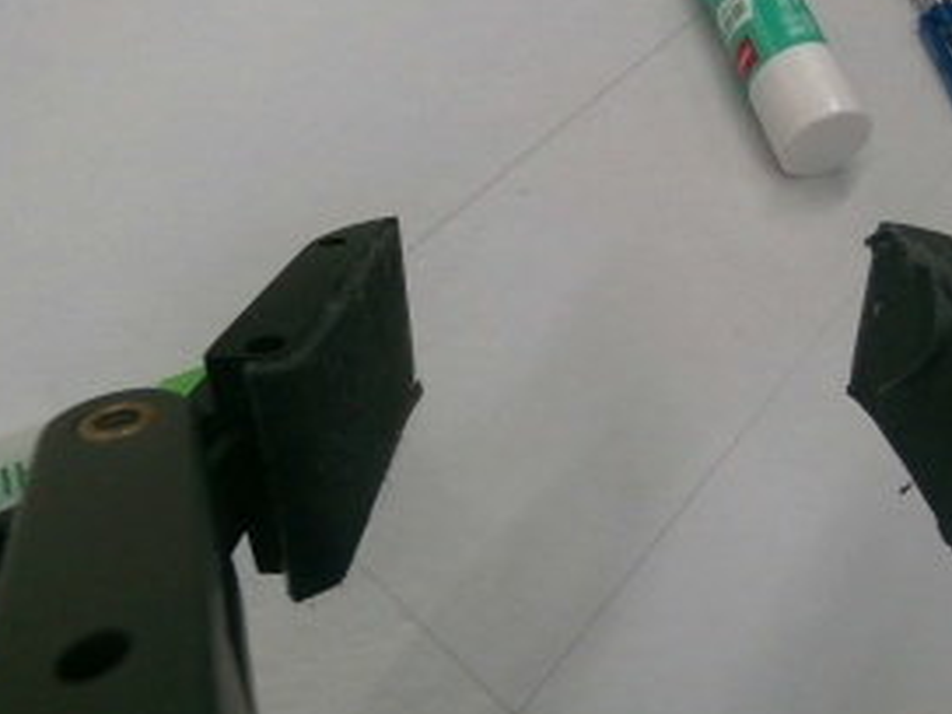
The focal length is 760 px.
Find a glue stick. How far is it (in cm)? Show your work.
Pixel: (803, 99)
Edges: (732, 64), (814, 18)
Span in pixels = sqrt((814 - 732)**2 + (64 - 18)**2) = 94 px
Actual span ~ 2.5 cm
Depth = focal length * actual span / span in pixels = 760 * 2.5 / 94 = 20.2 cm
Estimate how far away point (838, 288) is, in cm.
19.8
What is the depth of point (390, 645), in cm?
14.9
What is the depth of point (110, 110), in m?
0.206
